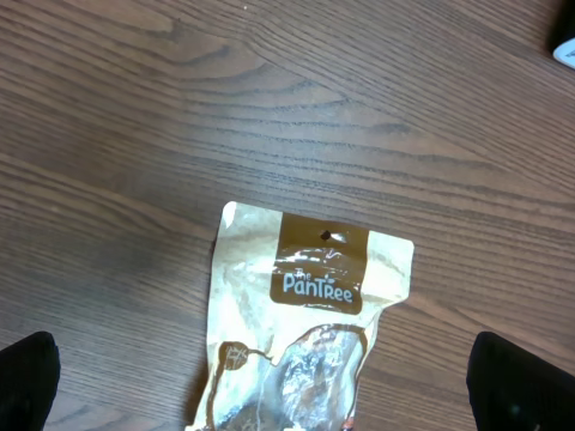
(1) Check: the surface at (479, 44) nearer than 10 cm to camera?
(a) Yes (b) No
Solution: (b)
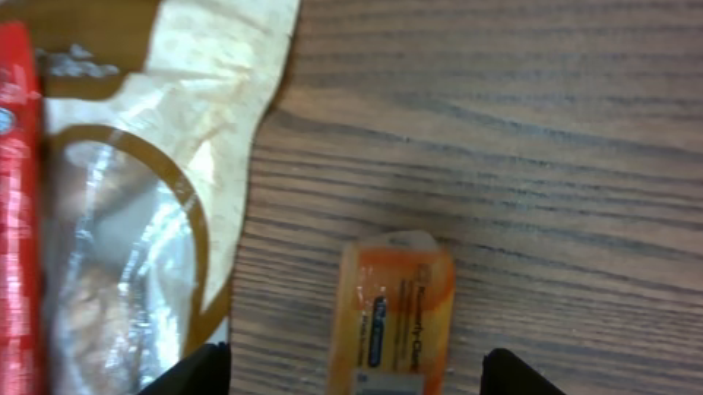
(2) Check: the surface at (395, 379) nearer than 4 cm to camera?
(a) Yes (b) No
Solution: (b)
